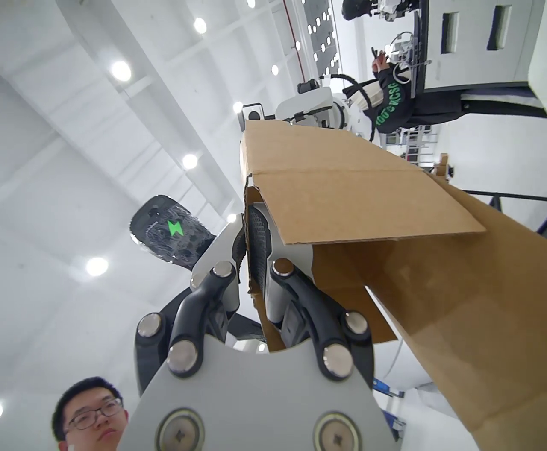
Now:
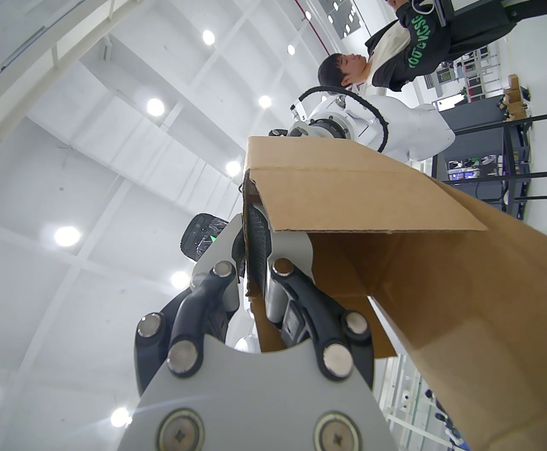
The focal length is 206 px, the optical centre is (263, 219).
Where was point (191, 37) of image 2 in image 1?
[182, 19]
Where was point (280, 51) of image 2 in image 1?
[264, 67]
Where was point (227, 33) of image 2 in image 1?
[219, 29]
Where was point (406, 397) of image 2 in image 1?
hidden
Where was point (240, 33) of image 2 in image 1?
[232, 35]
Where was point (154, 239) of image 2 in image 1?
[76, 214]
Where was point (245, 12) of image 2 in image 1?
[242, 18]
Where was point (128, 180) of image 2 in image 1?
[63, 139]
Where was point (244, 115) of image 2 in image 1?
[215, 112]
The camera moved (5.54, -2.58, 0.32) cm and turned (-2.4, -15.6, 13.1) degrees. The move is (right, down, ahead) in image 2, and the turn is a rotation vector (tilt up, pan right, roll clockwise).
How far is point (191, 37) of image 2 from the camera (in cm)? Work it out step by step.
Same point in image 1: (182, 19)
Lens distortion: too large to triangulate
Depth ≈ 324.5 cm
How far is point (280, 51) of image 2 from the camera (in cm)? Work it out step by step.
Same point in image 1: (264, 67)
Lens distortion: too large to triangulate
Depth ≈ 440.6 cm
